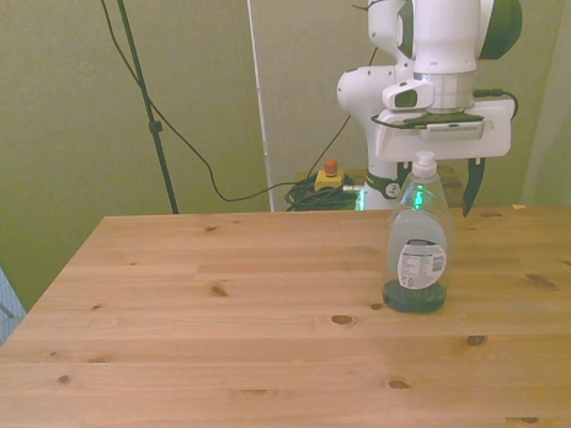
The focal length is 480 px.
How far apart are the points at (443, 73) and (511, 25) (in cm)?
14.6
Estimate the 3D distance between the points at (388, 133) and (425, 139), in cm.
5.5
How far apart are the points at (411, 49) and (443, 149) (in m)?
0.148
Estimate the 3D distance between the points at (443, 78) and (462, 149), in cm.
11.5
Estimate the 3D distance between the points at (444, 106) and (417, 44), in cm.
8.9
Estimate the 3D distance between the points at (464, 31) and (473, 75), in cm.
6.0
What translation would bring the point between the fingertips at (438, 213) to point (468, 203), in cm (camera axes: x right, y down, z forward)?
4.1, -1.4, -2.1
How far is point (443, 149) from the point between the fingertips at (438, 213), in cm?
11.2
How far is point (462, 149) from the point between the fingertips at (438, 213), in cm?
11.3
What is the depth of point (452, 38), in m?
0.619
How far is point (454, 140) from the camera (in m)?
0.705
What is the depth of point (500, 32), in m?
0.692
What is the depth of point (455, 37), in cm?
61.9
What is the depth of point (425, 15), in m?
0.623
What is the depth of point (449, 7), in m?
0.605
